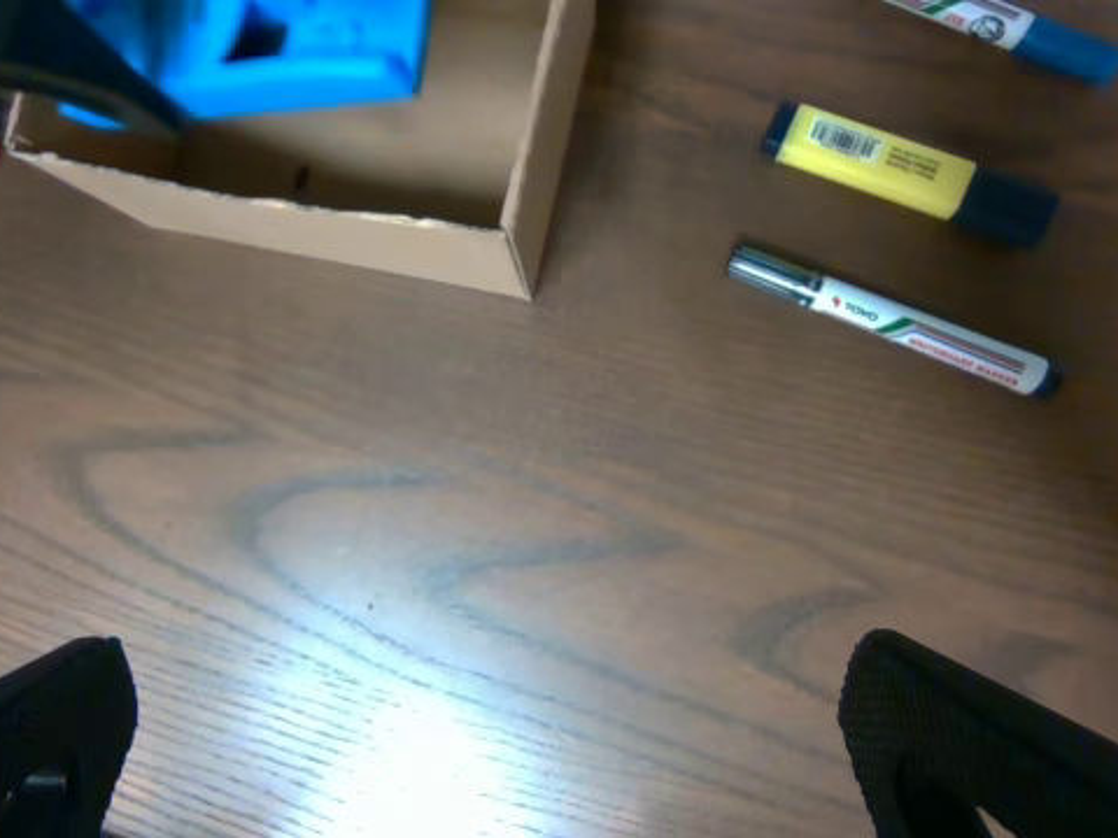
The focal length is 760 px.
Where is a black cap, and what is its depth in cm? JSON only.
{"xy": [1007, 210], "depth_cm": 30.1}
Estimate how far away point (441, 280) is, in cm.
34.8
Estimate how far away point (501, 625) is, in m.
0.333
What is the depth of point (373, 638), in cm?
34.1
